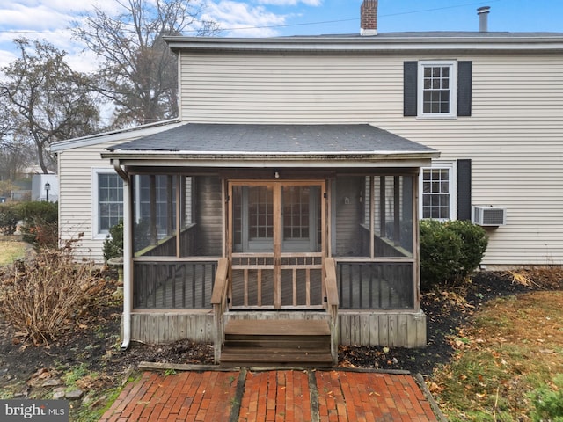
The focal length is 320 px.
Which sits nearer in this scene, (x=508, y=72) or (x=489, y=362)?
(x=489, y=362)

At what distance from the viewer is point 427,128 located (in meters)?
8.38

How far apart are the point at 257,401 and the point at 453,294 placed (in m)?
4.98

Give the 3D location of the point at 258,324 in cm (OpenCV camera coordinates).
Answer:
(-33, 159, 447)

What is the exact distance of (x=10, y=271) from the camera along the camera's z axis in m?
6.01

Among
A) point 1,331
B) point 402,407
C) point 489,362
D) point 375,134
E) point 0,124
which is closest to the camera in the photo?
point 402,407

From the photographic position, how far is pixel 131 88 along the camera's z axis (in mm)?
19547

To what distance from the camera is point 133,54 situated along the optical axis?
62.3 feet

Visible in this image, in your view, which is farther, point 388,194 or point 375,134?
point 375,134

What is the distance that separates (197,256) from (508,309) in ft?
19.0

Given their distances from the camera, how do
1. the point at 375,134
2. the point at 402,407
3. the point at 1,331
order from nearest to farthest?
the point at 402,407 < the point at 1,331 < the point at 375,134

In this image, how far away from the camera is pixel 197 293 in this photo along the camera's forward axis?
493 centimetres

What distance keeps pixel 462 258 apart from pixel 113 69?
805 inches

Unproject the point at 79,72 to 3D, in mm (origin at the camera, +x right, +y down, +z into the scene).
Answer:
(-11672, -8010, 18531)

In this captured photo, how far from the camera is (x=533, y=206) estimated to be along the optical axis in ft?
27.6

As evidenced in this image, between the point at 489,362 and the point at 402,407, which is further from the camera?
the point at 489,362

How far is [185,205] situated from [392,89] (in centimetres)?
619

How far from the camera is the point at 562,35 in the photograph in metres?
9.16

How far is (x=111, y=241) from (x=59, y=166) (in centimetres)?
252

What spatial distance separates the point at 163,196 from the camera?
201 inches

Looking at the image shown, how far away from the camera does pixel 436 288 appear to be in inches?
271

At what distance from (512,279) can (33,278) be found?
9.95m

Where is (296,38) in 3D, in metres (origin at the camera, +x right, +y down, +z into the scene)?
(0.38, -4.55, 8.45)
